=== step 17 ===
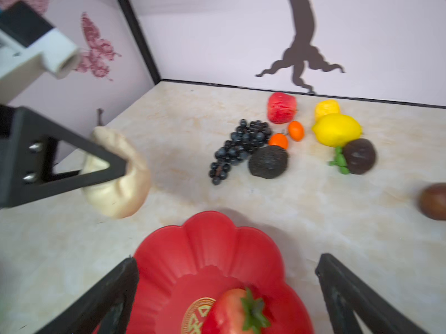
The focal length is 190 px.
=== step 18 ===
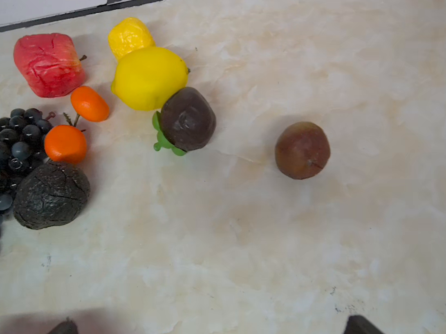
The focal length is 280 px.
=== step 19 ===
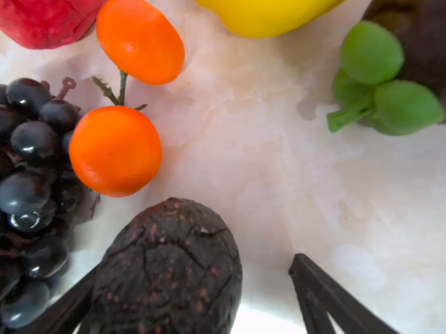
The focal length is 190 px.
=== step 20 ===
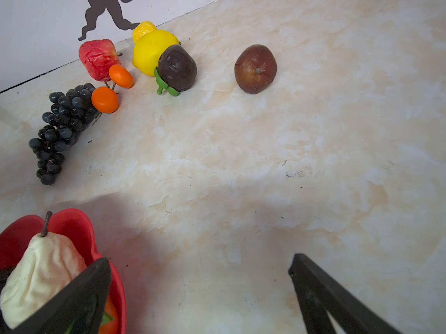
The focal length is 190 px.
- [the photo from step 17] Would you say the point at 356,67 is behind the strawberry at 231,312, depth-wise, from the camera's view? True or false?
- True.
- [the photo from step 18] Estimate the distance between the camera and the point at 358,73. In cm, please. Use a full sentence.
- The camera sees the point at 358,73 at a depth of 33.0 centimetres.
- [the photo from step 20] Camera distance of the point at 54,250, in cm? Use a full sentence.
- Along the camera's viewing axis, the point at 54,250 is 15.1 centimetres out.
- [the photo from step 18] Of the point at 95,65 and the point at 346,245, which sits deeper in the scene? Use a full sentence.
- Of the point at 95,65 and the point at 346,245, the one sitting further away is the point at 95,65.
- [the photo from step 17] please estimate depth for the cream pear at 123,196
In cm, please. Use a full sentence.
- The picture puts the cream pear at 123,196 at a depth of 18.7 centimetres.
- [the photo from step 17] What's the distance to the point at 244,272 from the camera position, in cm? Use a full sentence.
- The picture puts the point at 244,272 at a depth of 27.5 centimetres.
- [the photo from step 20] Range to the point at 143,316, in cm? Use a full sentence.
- The point at 143,316 is at a depth of 17.7 centimetres.
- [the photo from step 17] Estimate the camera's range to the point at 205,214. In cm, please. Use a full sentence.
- From where the picture was taken, the point at 205,214 is about 30.2 centimetres away.
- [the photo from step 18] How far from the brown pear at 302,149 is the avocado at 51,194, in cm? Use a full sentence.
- Between the avocado at 51,194 and the brown pear at 302,149, the distance is 23.5 centimetres.
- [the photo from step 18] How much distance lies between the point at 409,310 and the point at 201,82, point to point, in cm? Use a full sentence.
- The direct distance between the point at 409,310 and the point at 201,82 works out to 30.4 centimetres.
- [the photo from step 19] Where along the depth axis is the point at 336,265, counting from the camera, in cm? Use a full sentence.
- The point at 336,265 appears at a camera distance of 10.2 centimetres.
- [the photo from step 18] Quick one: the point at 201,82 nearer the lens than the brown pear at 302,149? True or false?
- False.
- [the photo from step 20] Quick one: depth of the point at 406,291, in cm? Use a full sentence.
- The range from the camera to the point at 406,291 is 15.4 centimetres.
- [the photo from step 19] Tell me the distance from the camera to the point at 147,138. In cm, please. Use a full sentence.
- In camera coordinates, the point at 147,138 has a depth of 9.0 centimetres.
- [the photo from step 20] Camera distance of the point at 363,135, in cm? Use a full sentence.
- The camera sees the point at 363,135 at a depth of 20.9 centimetres.
